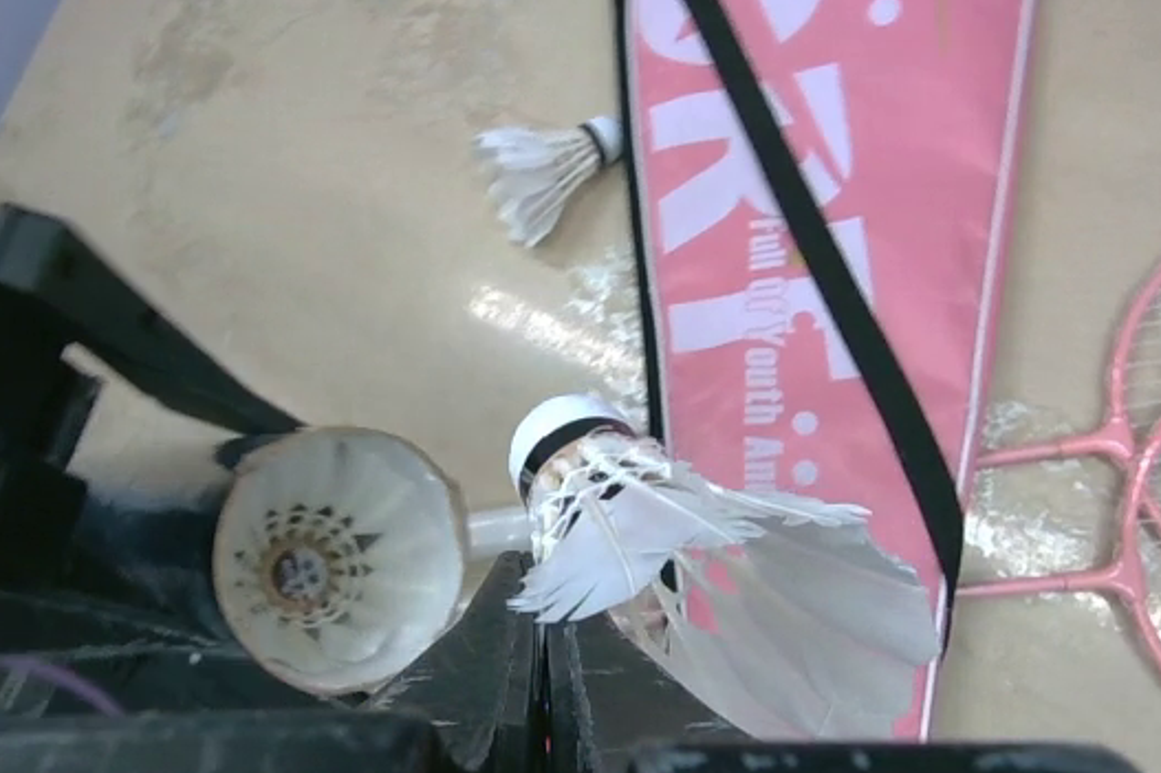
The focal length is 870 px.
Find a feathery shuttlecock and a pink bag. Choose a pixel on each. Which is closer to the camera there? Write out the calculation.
Feathery shuttlecock: pixel (340, 536), depth ≈ 21.9 cm
Pink bag: pixel (882, 34), depth ≈ 43.8 cm
Compare the depths: 21.9 < 43.8
Closer: feathery shuttlecock
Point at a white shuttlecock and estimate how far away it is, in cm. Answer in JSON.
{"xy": [540, 168], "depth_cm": 45.8}
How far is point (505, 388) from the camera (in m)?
0.497
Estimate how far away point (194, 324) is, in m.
0.569
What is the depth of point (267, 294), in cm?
55.6
